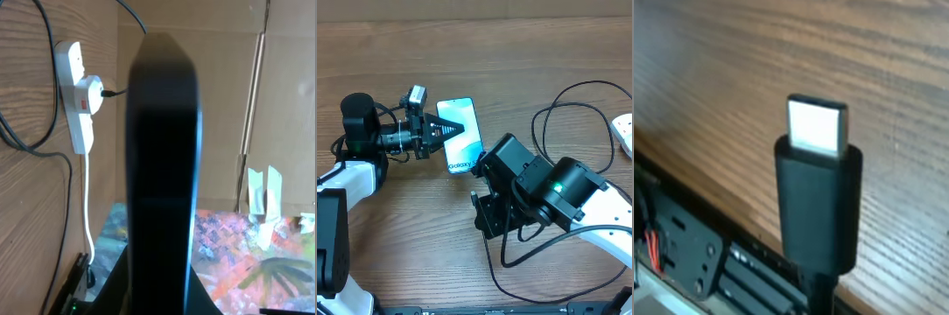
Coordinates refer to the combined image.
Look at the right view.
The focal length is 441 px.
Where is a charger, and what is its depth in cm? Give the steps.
Position in the image: (817, 210)
Edge pixels: (777, 193), (860, 193)
Size in pixels = 860 - 777 = 83 px
Real size: about 1.5 cm
Distance from the camera = focal length * real size / size in pixels = 441 * 1.5 / 83 = 8.0 cm
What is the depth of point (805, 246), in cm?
8.4
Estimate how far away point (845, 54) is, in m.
0.27
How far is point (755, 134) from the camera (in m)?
0.32
